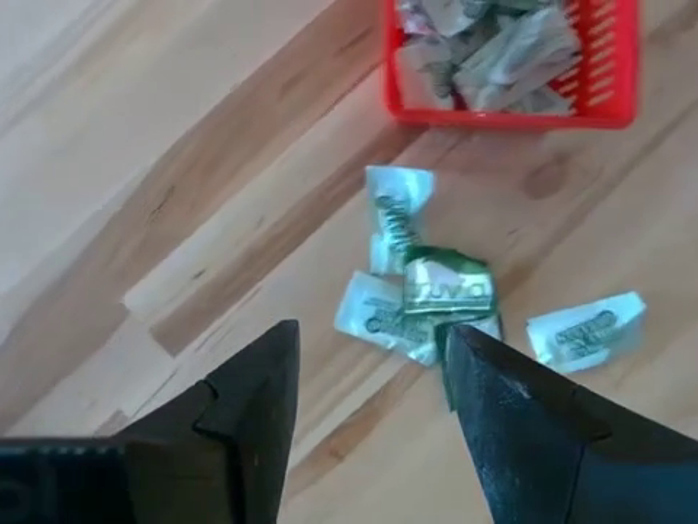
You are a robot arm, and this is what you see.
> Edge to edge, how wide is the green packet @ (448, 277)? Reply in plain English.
Best guess: 1.9 in.
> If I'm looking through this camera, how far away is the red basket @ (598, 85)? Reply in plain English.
About 9.0 in from the camera.
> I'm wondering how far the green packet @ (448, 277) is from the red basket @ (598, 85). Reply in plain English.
Around 4.7 in, point to point.
